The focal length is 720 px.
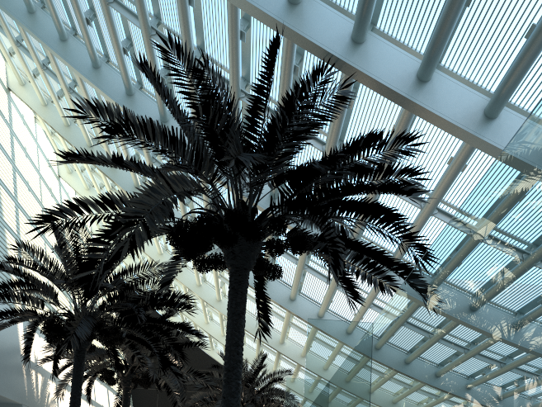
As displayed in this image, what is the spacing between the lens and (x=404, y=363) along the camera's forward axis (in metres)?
4.20

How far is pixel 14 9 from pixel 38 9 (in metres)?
0.51

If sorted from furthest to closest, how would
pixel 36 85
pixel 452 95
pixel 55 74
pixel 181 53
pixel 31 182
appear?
pixel 31 182 → pixel 36 85 → pixel 55 74 → pixel 452 95 → pixel 181 53

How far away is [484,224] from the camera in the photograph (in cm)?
301

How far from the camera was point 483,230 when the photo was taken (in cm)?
302

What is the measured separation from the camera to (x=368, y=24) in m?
9.47

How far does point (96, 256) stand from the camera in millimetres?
8069

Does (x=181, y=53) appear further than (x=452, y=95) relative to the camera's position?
No

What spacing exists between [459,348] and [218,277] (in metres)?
21.6

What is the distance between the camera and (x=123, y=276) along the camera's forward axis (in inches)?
588

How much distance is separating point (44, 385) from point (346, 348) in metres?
16.8

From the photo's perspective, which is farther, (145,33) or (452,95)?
(145,33)

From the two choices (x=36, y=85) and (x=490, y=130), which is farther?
(x=36, y=85)

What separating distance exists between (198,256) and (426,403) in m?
5.83

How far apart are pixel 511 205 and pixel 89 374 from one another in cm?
1675

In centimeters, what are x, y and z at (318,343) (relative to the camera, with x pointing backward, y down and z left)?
(-541, 105, -37)

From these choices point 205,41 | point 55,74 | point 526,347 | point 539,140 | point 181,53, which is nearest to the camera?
point 526,347

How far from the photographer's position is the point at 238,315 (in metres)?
8.90

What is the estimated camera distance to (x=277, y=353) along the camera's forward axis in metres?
28.5

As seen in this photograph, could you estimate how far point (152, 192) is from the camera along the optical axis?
783cm

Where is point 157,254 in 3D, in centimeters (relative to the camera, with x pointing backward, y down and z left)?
(-2775, 194, 434)

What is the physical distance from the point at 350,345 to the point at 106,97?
1229 centimetres

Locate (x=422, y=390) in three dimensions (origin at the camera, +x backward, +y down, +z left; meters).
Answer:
(-3.69, 0.97, -0.80)
